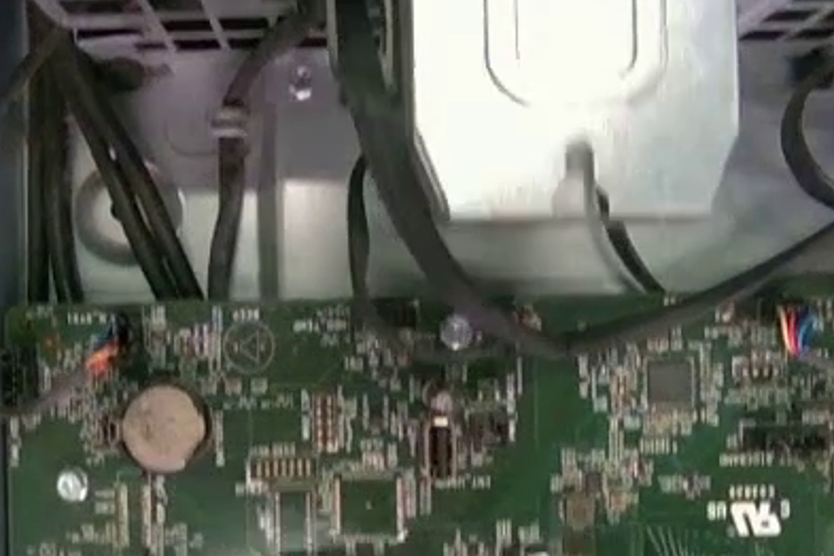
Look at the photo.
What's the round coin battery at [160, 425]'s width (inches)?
0.9
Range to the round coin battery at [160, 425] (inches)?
7.9
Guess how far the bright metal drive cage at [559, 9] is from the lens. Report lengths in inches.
4.9
